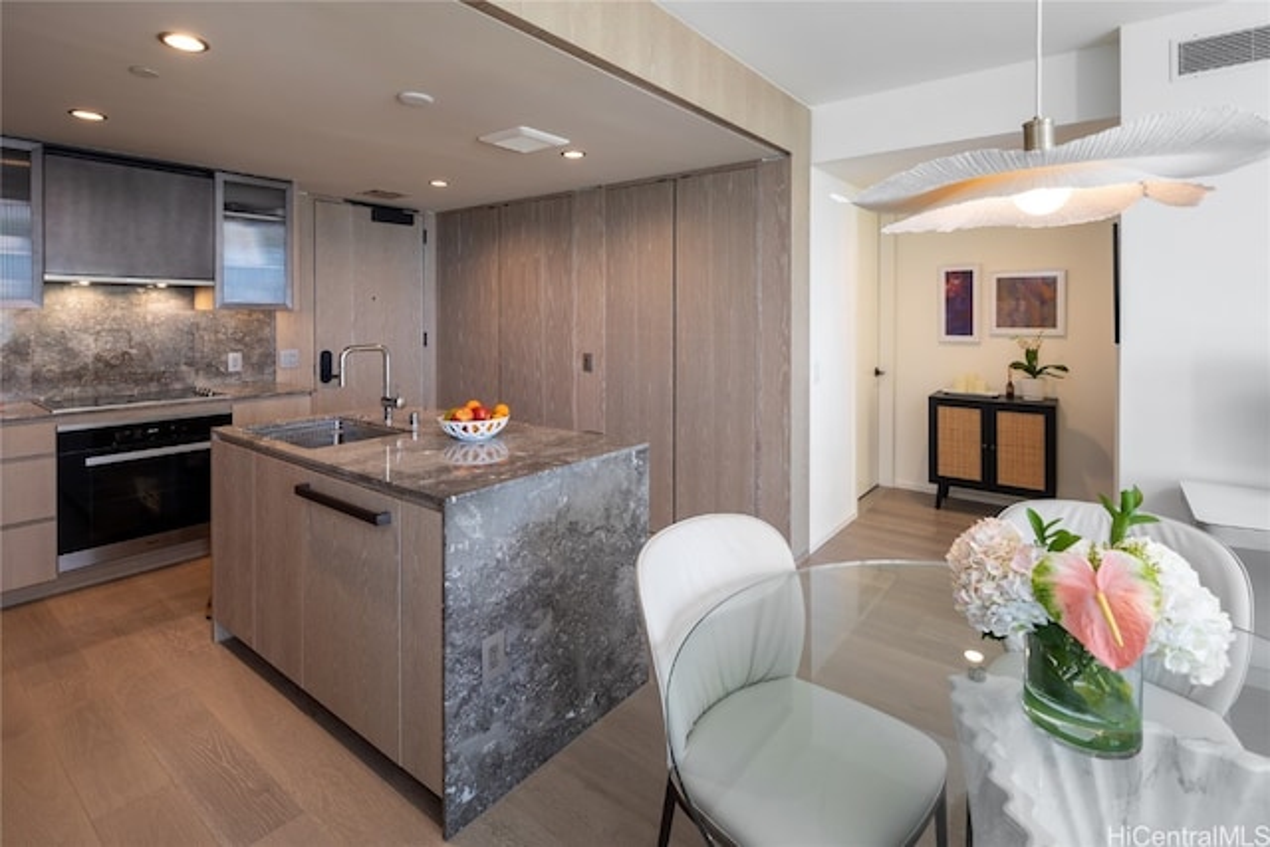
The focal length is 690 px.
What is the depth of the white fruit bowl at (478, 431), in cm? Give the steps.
Edge pixels: (440, 425), (508, 422)
True size ≈ 25.4 cm
Size in pixels = √((508 − 440)² + (425 − 422)²) = 68 px
Distance = focal length × true size / size in pixels = 690 × 25.4 / 68 = 257.7 cm
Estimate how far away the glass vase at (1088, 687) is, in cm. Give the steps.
Edge pixels: (1025, 664), (1143, 731)
True size ≈ 23.1 cm
Size in pixels = √((1143 − 1025)² + (731 − 664)²) = 136 px
Distance = focal length × true size / size in pixels = 690 × 23.1 / 136 = 117.2 cm
